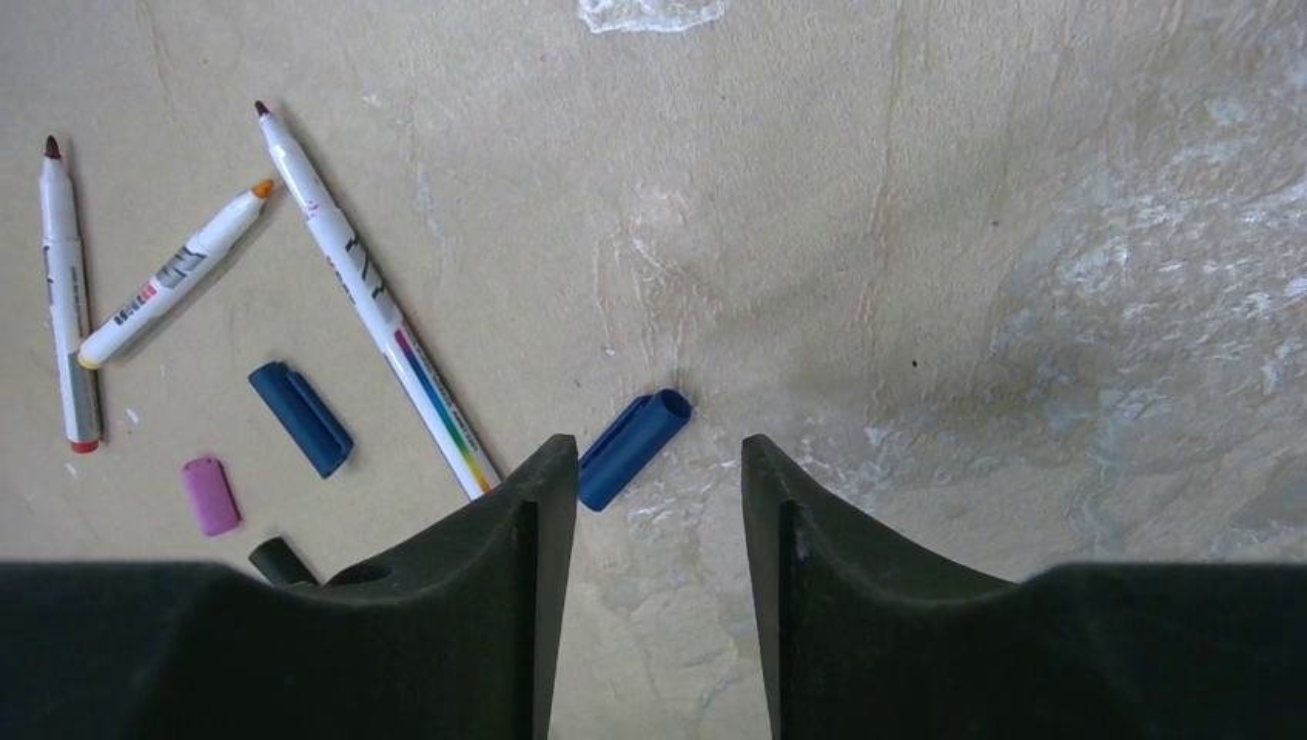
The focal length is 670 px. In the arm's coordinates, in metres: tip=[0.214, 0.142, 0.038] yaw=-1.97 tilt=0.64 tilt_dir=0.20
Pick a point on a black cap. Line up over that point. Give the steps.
Black cap: at (281, 558)
Where the gripper would land: (695, 410)
Error right in the picture ≈ -0.172 m
Error up in the picture ≈ -0.091 m
Picture right, in the arm's axes = (cos(yaw), sin(yaw)) = (cos(-1.97), sin(-1.97)) = (-0.389, -0.921)
Picture up, in the arm's axes = (-sin(yaw), cos(yaw)) = (0.921, -0.389)
Move = error right × picture right + error up × picture up = -0.172 × (-0.389, -0.921) + (-0.091) × (0.921, -0.389) = (-0.017, 0.194) m
Target = tip + move = (0.214, 0.142) + (-0.017, 0.194) = (0.197, 0.336) m
Distance to move = √((-0.017)² + 0.194²) = 0.195 m
Lined up before moving (within 0.02 m)? 0.195 ≥ 0.02, so no
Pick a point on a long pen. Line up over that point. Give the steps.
Long pen: at (378, 316)
Where the gripper would land: (695, 410)
Error right in the picture ≈ -0.092 m
Error up in the picture ≈ 0.018 m
Picture right, in the arm's axes = (cos(yaw), sin(yaw)) = (cos(-1.97), sin(-1.97)) = (-0.389, -0.921)
Picture up, in the arm's axes = (-sin(yaw), cos(yaw)) = (0.921, -0.389)
Move = error right × picture right + error up × picture up = -0.092 × (-0.389, -0.921) + 0.018 × (0.921, -0.389) = (0.052, 0.078) m
Target = tip + move = (0.214, 0.142) + (0.052, 0.078) = (0.266, 0.220) m
Distance to move = √(0.052² + 0.078²) = 0.094 m
Lined up before moving (within 0.02 m)? 0.094 ≥ 0.02, so no
